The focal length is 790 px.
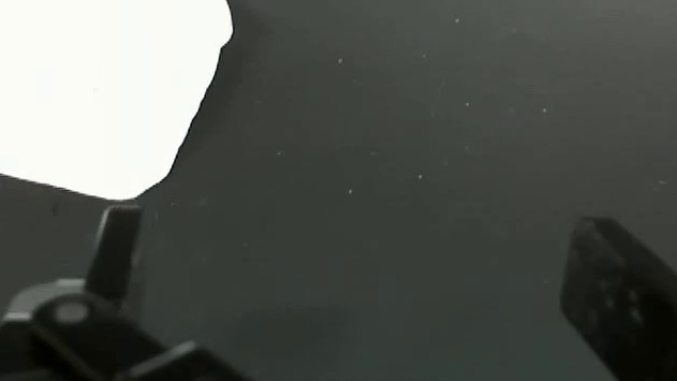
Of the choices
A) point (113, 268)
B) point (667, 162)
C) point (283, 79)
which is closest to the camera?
point (113, 268)

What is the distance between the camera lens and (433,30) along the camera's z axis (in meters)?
0.470

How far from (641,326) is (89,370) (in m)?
0.094

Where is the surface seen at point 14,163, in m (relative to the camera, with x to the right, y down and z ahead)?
(-0.184, -0.015, 0.427)

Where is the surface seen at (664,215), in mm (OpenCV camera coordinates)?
(218, 16, 580)

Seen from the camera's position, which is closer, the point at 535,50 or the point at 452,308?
the point at 535,50

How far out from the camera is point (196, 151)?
48.6 cm

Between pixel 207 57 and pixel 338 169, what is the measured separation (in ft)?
0.409

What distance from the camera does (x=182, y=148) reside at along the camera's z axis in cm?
48.3

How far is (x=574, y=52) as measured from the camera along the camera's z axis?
0.495 m

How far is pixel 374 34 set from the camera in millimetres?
464

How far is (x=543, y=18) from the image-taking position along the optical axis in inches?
18.84

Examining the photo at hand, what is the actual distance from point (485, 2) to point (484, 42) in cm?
2.5

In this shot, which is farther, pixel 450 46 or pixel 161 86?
pixel 450 46

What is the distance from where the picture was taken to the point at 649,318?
0.464 feet

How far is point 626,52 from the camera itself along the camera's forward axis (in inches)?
19.75

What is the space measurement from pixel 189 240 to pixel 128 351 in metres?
0.428

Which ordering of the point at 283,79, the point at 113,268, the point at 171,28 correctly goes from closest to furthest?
the point at 113,268 < the point at 171,28 < the point at 283,79

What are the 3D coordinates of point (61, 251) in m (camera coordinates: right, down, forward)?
(-0.186, 0.042, 0.512)

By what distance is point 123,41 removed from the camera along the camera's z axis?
1.371 ft

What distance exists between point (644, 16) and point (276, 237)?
0.260m

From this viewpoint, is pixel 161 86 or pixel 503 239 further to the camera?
pixel 503 239

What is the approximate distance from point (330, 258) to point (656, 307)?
1.372ft
